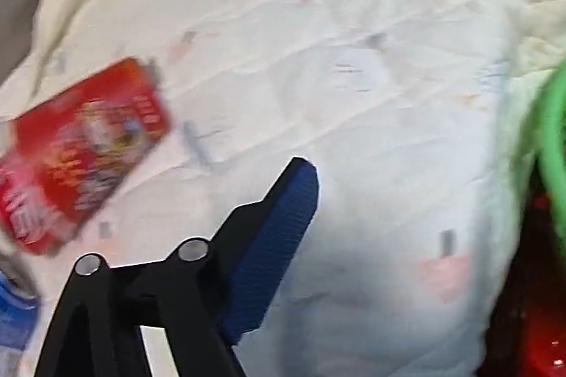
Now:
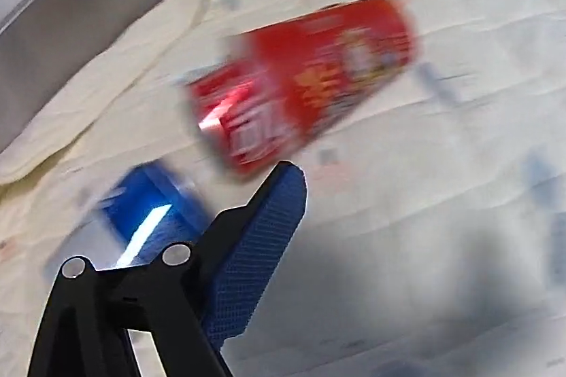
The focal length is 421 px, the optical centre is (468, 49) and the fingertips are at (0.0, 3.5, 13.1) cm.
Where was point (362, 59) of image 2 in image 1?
[98, 134]
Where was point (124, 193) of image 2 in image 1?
out of view
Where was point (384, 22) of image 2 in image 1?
[126, 87]
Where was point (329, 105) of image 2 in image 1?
[83, 182]
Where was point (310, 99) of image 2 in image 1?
[62, 179]
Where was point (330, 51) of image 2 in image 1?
[70, 130]
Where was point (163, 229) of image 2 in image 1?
out of view
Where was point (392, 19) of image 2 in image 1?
[137, 82]
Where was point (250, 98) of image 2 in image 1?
[15, 184]
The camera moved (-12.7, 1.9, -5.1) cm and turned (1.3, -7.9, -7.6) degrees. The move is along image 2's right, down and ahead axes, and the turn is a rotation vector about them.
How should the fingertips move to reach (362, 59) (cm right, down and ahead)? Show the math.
Same point in image 1: (98, 134)
Lens distortion: too large to triangulate
Depth ≈ 24.7 cm
Right of the camera ≈ -6.4 cm
Down from the camera ≈ 0.6 cm
From the fingertips = (right, down, depth) − fingertips = (-6.4, 0.6, 24.7) − (0.0, 3.5, 13.1) = (-6.4, -2.9, 11.6) cm
Between the fingers? no
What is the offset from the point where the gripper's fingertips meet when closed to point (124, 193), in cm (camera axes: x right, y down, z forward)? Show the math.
Same point in image 1: out of view, so can't triangulate
Depth ≈ 15.0 cm
Right of the camera ≈ -17.5 cm
Down from the camera ≈ 7.3 cm
From the fingertips = (right, down, depth) − fingertips = (-17.5, 7.3, 15.0) − (0.0, 3.5, 13.1) = (-17.5, 3.8, 1.9) cm
Between the fingers? no
